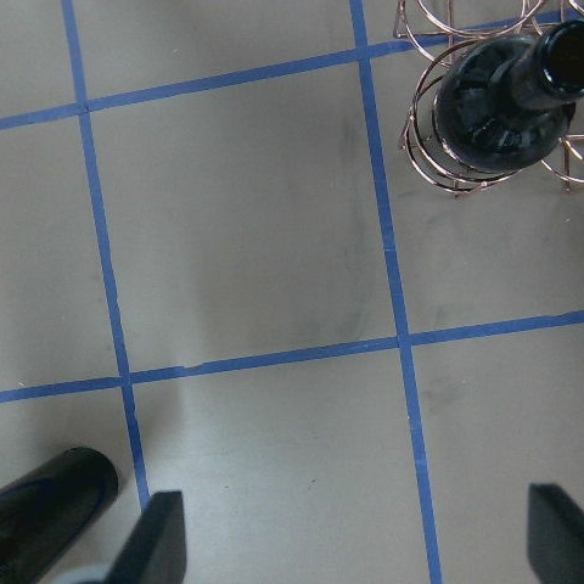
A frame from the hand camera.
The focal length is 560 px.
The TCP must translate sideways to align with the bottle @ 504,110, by 80 mm to the right.
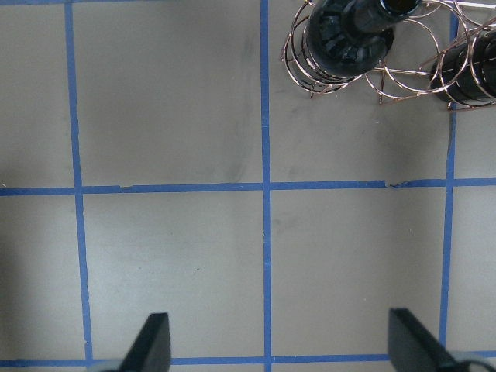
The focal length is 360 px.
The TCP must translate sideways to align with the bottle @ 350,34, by 62 mm to the right.
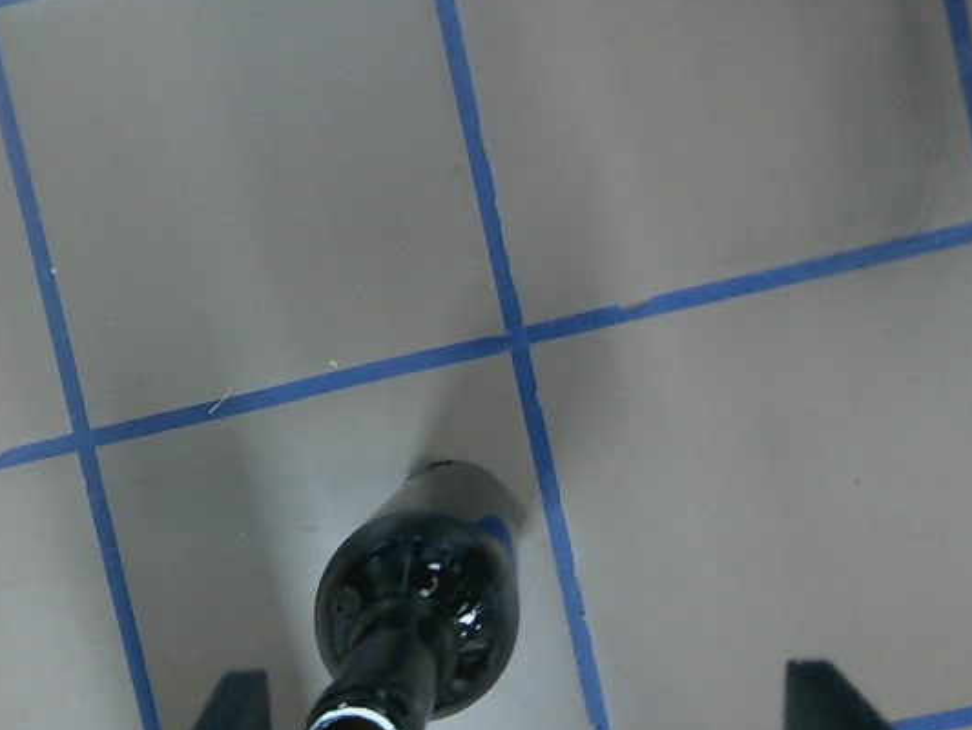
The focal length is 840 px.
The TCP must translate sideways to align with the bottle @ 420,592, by 25 mm to the left.
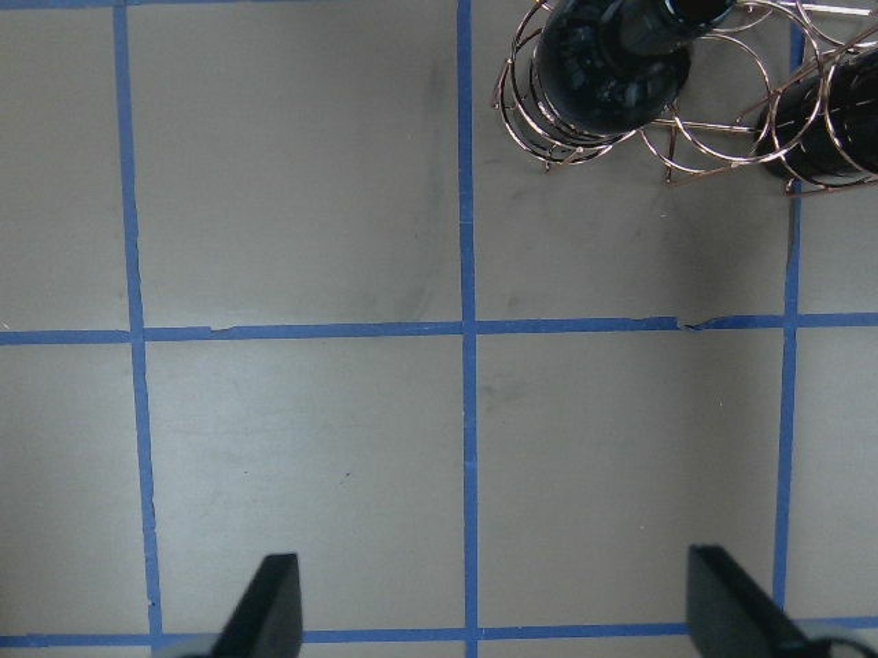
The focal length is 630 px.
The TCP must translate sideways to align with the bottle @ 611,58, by 59 mm to the right.
